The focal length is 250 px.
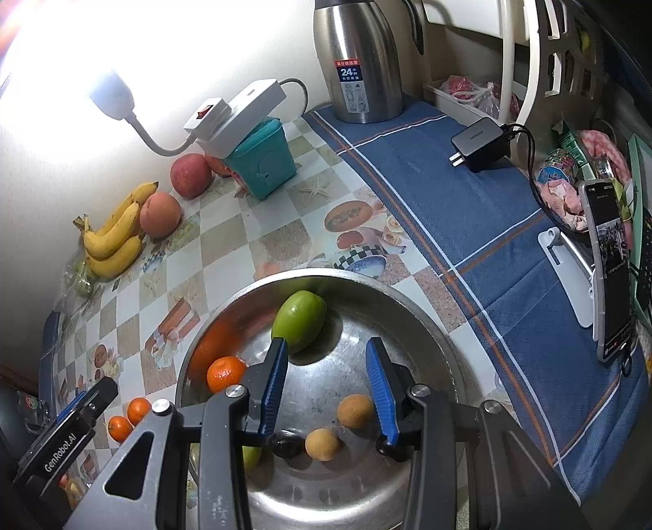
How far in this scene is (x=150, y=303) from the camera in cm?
28.8

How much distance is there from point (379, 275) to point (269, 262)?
11.6 centimetres

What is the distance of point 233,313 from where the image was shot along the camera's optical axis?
0.704 feet

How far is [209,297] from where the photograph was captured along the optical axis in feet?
0.86

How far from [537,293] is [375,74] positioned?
1.180ft

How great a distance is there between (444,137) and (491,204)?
14.3 centimetres

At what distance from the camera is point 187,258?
0.30m

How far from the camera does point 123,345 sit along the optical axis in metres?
0.27

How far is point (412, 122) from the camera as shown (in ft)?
1.07

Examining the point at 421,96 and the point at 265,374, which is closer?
the point at 265,374

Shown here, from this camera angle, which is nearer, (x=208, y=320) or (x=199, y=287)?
(x=208, y=320)

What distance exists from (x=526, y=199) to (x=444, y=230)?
0.13 meters

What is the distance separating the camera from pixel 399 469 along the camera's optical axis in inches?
5.70

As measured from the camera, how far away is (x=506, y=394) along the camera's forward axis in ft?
0.48

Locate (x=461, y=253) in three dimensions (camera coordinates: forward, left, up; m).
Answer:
(0.212, -0.130, 0.026)

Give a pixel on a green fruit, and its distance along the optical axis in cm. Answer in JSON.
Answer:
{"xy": [299, 320], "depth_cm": 18.9}

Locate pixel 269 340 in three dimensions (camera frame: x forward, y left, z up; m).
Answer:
(0.222, 0.051, -0.055)

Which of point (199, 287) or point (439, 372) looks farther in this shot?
point (199, 287)
